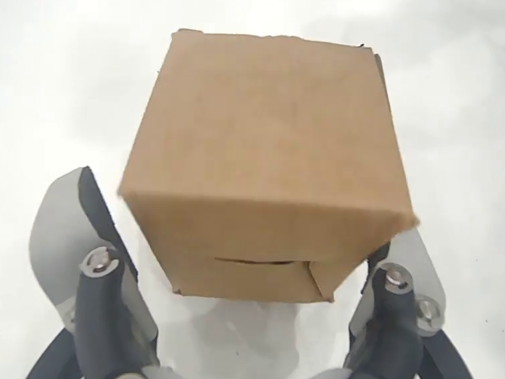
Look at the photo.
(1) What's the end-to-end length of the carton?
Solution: 10.4 centimetres
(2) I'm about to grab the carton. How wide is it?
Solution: 7.3 centimetres
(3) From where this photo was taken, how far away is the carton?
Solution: 8.6 centimetres
